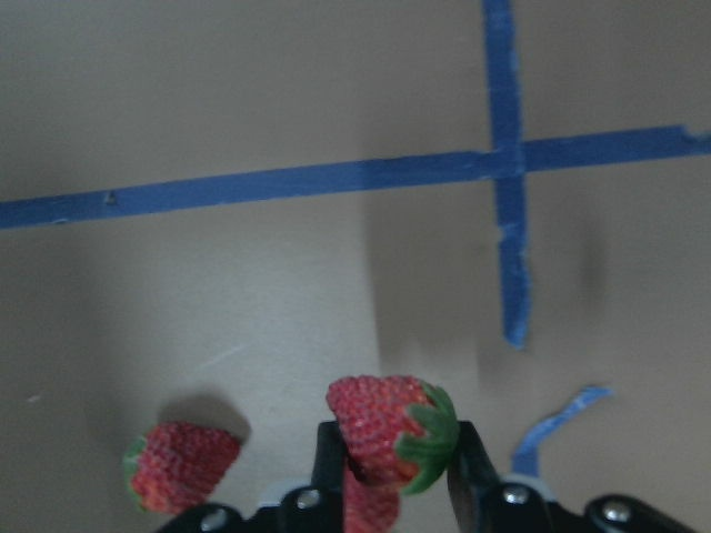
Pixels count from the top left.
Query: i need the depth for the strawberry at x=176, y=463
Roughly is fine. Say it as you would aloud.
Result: eighteen centimetres
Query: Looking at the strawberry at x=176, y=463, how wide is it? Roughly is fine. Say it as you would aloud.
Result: three centimetres
